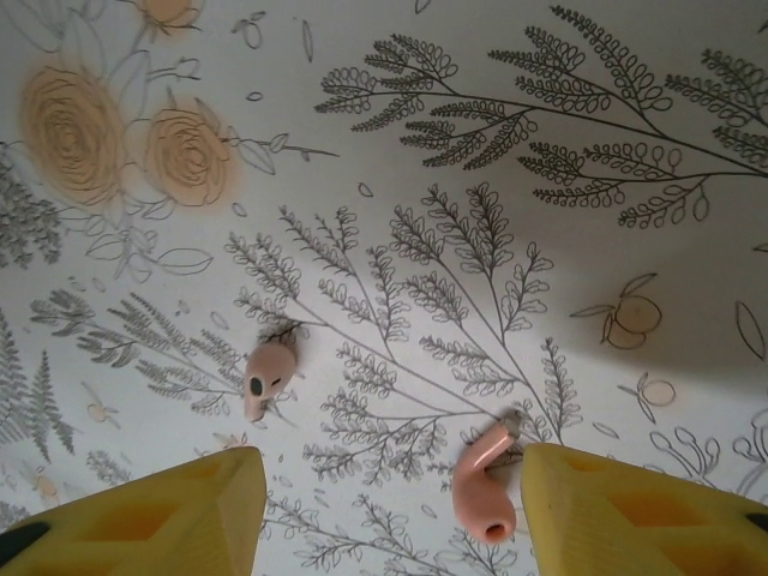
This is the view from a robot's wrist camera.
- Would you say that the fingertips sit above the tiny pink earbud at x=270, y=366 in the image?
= no
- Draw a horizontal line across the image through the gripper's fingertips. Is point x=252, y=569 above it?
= no
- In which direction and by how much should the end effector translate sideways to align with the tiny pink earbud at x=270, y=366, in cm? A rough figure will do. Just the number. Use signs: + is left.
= 3
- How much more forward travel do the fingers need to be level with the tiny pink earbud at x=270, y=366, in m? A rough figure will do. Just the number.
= 0.04
